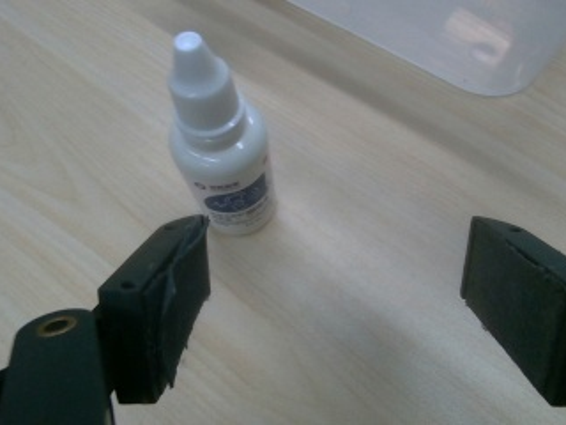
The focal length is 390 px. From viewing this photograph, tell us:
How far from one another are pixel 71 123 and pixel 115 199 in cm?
5.0

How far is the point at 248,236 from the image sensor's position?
0.158 m

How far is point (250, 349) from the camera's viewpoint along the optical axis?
0.458 ft

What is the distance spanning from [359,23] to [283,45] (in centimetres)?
4.3

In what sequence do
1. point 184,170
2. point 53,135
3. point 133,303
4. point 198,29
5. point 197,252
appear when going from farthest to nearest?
point 198,29, point 53,135, point 184,170, point 197,252, point 133,303

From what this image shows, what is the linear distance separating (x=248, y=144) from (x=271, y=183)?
29 mm

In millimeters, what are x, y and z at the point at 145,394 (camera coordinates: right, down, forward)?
(-24, 32, 69)

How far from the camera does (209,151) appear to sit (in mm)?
109

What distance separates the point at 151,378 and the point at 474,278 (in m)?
0.075

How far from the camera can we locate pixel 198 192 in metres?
0.126

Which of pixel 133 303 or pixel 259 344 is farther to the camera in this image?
pixel 259 344

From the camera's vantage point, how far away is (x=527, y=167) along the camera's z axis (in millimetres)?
163

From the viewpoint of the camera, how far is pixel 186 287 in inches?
3.25

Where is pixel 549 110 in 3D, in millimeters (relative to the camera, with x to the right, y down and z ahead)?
(125, -48, 174)

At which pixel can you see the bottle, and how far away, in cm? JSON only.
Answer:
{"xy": [220, 140], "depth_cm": 10.7}

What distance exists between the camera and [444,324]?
0.138 meters

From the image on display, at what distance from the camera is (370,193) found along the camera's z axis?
0.532ft
